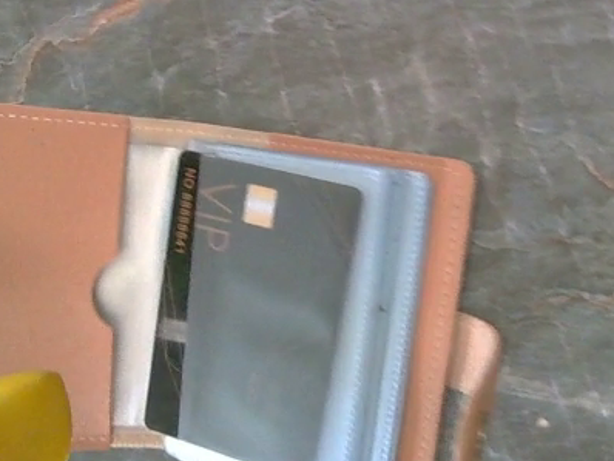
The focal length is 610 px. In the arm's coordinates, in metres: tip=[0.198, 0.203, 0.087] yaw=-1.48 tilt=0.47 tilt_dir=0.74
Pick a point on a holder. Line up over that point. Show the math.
Holder: pixel (6, 259)
Spot straight below the gripper: (446, 289)
Gap right in the picture ≈ -0.128 m
Gap up in the picture ≈ 0.004 m
Picture right, in the arm's axes = (cos(yaw), sin(yaw)) = (cos(-1.48), sin(-1.48)) = (0.091, -0.996)
Picture up, in the arm's axes = (-sin(yaw), cos(yaw)) = (0.996, 0.091)
Move = gap right * picture right + gap up * picture up = -0.128 * (0.091, -0.996) + 0.004 * (0.996, 0.091) = (-0.008, 0.128) m
New position = tip + move = (0.198, 0.203) + (-0.008, 0.128) = (0.190, 0.331) m
Length of the move = sqrt((-0.008)^2 + 0.128^2) = 0.128 m
Already lined up (within 0.02 m)? 0.128 >= 0.02, so no
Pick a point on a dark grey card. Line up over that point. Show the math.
Dark grey card: pixel (261, 321)
Spot straight below the gripper: (446, 289)
Gap right in the picture ≈ -0.051 m
Gap up in the picture ≈ -0.011 m
Picture right, in the arm's axes = (cos(yaw), sin(yaw)) = (cos(-1.48), sin(-1.48)) = (0.091, -0.996)
Picture up, in the arm's axes = (-sin(yaw), cos(yaw)) = (0.996, 0.091)
Move = gap right * picture right + gap up * picture up = -0.051 * (0.091, -0.996) + (-0.011) * (0.996, 0.091) = (-0.016, 0.050) m
New position = tip + move = (0.198, 0.203) + (-0.016, 0.050) = (0.182, 0.253) m
Length of the move = sqrt((-0.016)^2 + 0.050^2) = 0.052 m
Already lined up (within 0.02 m)? 0.052 >= 0.02, so no
